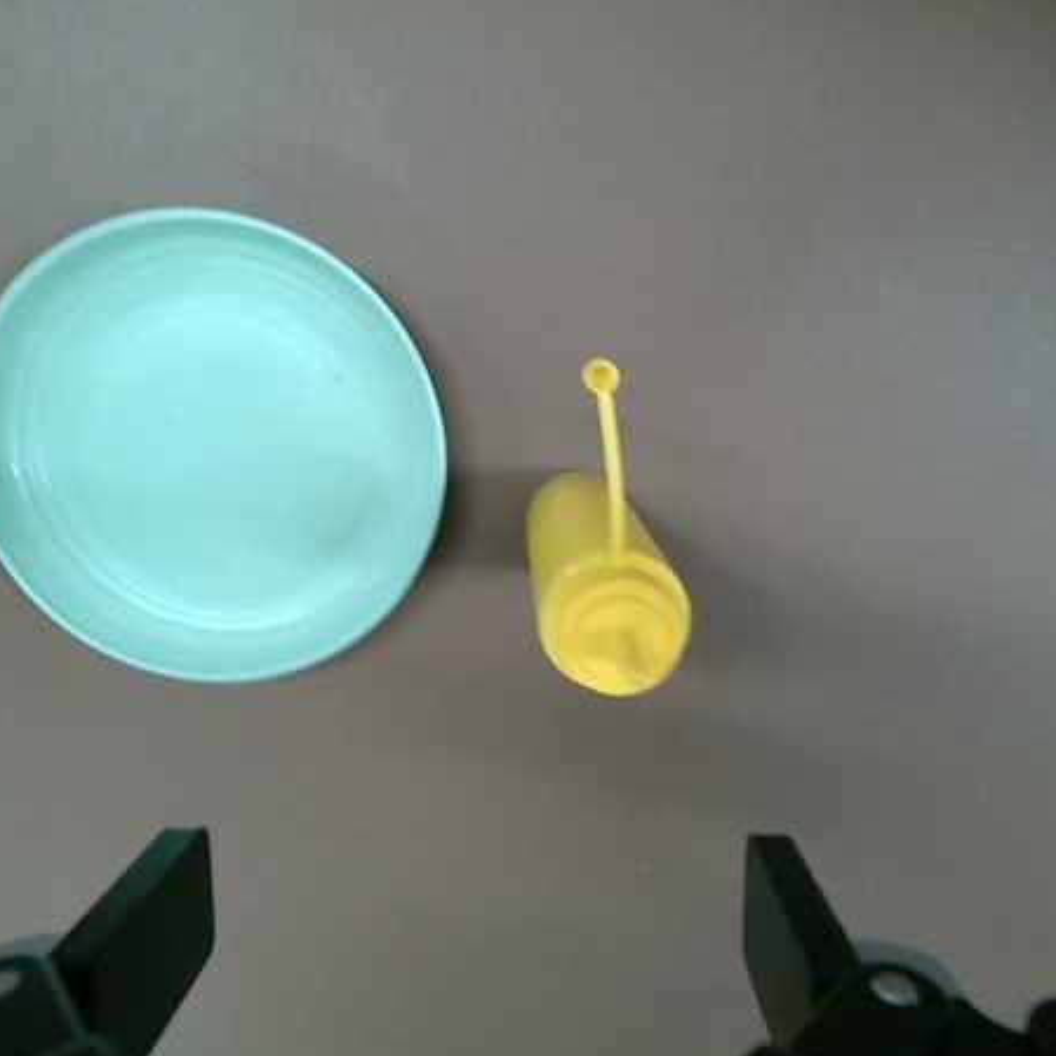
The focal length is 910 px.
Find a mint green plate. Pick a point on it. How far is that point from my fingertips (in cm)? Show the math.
Where the fingertips would meet: pixel (486, 855), depth ≈ 16.4 cm
Mint green plate: pixel (203, 450), depth ≈ 39.9 cm
Ahead = object depth - fingertip depth = 39.9 - 16.4 = 23.5 cm
Right of the fingertips ≈ -14.0 cm
Down from the fingertips ≈ -9.2 cm
Total distance = √(ahead² + right² + down²) = √(23.5² + (-14.0)² + (-9.2)²) = 28.9 cm
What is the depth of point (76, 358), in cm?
38.3
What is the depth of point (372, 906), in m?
0.463
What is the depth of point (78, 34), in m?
0.363
